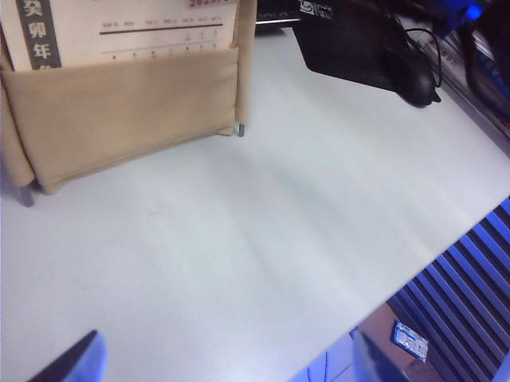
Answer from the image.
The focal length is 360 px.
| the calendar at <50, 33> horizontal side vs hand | Left |
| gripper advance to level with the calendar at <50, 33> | 15 centimeters |
